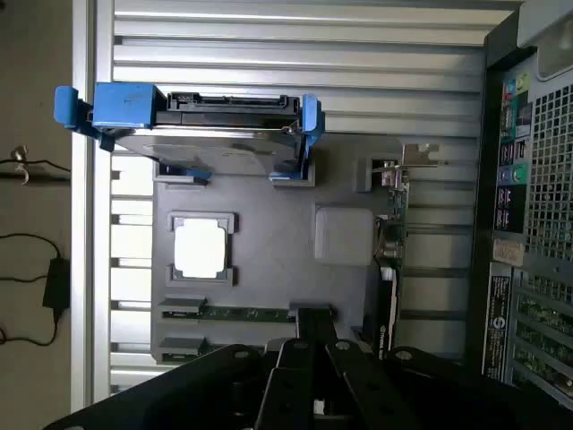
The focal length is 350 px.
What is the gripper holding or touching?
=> I can't tell for sure, because the dark gripper at the bottom overlaps the parts behind it and no held object is clearly visible.
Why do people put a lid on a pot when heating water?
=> A lid keeps heat and steam in, so the water boils sooner.
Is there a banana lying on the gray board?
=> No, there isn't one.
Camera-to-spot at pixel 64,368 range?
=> 122.7 centimeters.
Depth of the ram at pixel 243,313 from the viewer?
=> 30.9 centimeters.
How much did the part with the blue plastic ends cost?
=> The photo doesn't show its price, so I can't tell.
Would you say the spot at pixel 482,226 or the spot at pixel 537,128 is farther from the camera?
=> The spot at pixel 482,226.
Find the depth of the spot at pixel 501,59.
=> 26.9 centimeters.
